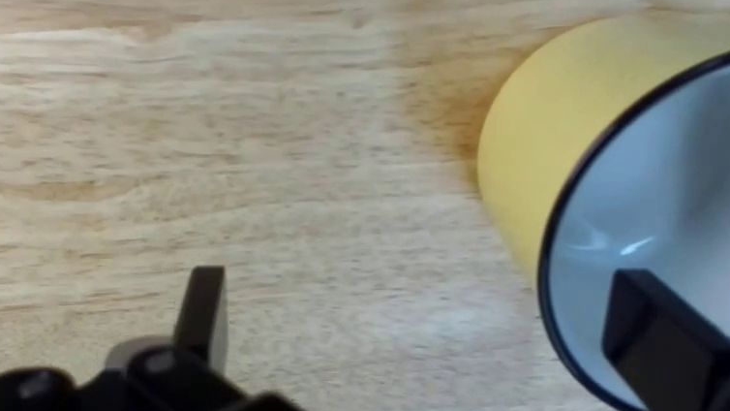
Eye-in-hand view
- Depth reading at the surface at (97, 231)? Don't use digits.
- twenty-four centimetres
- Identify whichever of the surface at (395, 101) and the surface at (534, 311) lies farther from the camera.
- the surface at (534, 311)
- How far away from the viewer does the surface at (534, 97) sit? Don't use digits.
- twenty centimetres
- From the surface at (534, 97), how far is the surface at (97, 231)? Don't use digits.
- fifteen centimetres
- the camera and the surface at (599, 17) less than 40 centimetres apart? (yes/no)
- yes
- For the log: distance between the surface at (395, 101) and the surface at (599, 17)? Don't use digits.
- seven centimetres
